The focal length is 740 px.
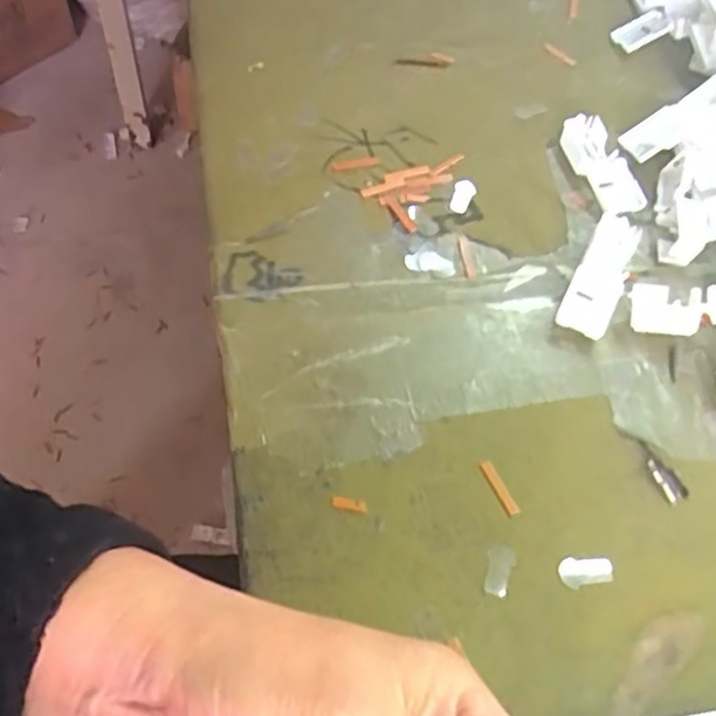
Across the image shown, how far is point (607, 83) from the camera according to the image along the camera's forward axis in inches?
15.18

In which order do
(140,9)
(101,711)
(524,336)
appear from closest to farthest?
1. (101,711)
2. (524,336)
3. (140,9)

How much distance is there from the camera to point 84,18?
1.52 m

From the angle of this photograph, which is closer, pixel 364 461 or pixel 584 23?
pixel 364 461

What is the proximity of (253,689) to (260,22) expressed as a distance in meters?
0.34

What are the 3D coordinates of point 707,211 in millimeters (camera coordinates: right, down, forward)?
(149, -63, 317)

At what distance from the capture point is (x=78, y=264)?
4.205 feet

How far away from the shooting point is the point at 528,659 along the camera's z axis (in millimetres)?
236

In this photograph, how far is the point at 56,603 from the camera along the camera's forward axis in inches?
7.97

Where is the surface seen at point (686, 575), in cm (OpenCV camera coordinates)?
(11.1, 7.4, 25.1)

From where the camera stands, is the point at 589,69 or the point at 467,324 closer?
the point at 467,324

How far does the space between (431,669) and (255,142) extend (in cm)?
24.6

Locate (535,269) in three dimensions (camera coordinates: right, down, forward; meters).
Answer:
(0.076, -0.038, 0.318)

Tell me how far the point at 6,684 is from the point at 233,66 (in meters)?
0.29

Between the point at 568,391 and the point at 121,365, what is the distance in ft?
3.24

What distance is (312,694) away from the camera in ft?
0.55

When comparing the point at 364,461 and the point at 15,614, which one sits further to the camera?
the point at 364,461

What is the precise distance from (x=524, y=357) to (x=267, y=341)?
4.01 inches

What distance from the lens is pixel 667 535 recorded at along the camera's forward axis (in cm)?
25.9

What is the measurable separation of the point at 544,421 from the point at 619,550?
0.05m

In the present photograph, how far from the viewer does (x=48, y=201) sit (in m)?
1.32

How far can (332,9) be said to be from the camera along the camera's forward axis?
40.9 centimetres

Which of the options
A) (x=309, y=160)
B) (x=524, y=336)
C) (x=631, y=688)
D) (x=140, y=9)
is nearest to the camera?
(x=631, y=688)
